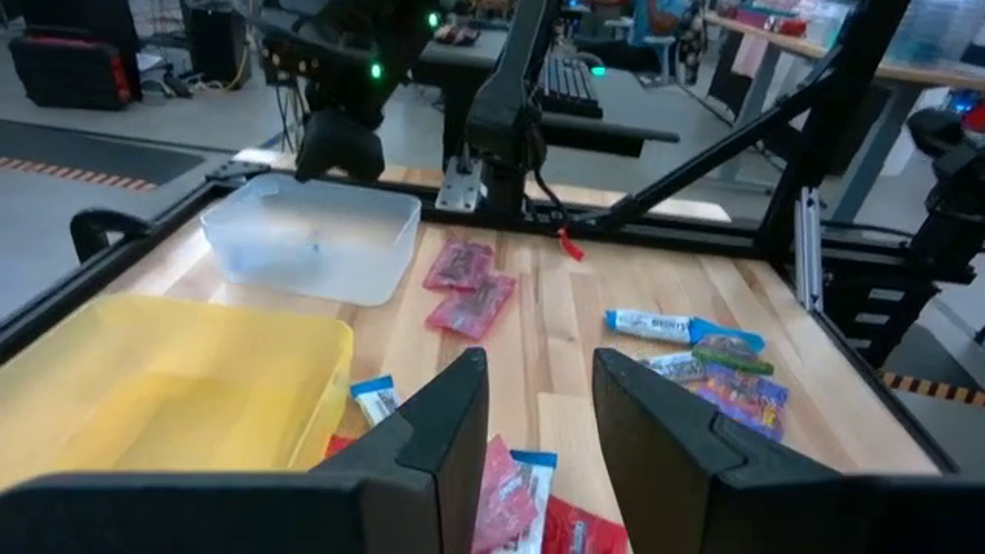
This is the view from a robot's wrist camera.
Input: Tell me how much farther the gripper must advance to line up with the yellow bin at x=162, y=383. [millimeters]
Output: That'd be 224 mm.
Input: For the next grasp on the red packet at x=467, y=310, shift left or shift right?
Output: That's left.
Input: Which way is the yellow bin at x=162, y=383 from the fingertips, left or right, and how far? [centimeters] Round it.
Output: My estimate is 26 cm to the left.
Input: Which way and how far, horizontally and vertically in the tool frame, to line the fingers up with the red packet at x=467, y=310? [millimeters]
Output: The gripper should go 40 mm to the left and 135 mm down.
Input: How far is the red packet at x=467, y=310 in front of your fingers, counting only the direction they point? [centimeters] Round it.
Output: Roughly 35 cm ahead of the tips.
